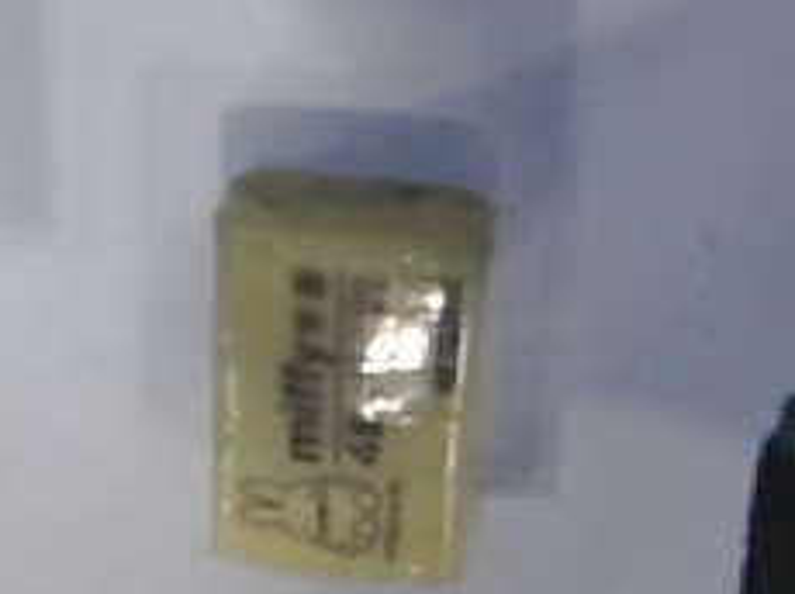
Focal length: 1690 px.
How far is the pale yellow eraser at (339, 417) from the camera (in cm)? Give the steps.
Actual size: about 3.3 cm
Opposite edges: (327, 573), (358, 181)
Apparent size = sqrt((358 - 327)^2 + (573 - 181)^2) = 393 px
Depth = focal length * actual size / apparent size = 1690 * 3.3 / 393 = 14.2 cm
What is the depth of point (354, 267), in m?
0.133
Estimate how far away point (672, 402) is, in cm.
14.6
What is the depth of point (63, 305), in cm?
15.0
